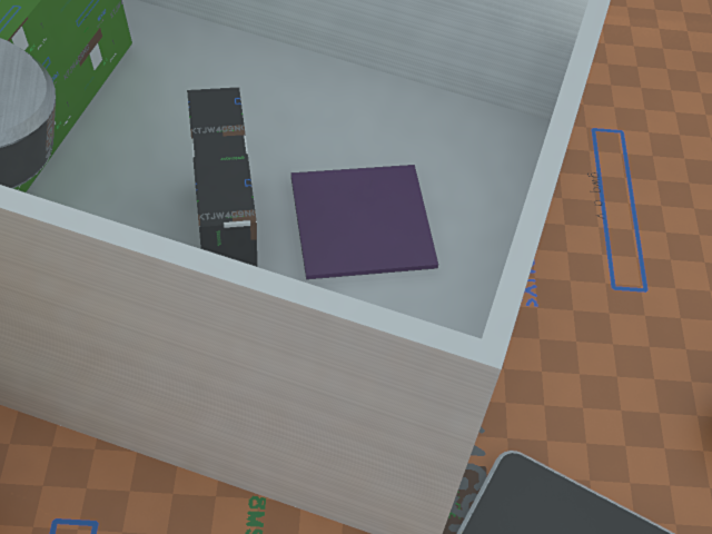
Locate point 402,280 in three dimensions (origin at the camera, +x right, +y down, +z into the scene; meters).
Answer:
(0.025, 0.008, 0.558)

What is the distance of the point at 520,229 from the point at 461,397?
6.5 centimetres

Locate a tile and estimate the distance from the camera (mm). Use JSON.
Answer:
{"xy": [362, 221], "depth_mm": 575}

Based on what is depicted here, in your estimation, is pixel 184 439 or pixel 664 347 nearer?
pixel 184 439

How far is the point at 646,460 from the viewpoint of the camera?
0.508 metres

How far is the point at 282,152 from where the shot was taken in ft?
1.991

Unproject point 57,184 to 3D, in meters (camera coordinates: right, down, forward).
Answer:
(-0.168, -0.047, 0.582)

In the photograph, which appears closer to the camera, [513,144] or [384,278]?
[384,278]

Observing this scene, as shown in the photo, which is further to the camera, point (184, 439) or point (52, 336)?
point (184, 439)

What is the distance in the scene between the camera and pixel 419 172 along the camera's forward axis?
0.605 meters

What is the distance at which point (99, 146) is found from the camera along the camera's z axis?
600 millimetres

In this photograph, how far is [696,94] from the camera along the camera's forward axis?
2.184ft

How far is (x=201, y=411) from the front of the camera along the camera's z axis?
0.434 meters

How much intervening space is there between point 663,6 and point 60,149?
42.0 centimetres

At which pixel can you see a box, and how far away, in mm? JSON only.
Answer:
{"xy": [223, 174], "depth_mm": 501}

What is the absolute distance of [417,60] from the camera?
2.087 feet

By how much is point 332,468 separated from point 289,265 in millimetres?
153

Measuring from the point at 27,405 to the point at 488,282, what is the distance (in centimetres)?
24.6

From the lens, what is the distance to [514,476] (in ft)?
1.605
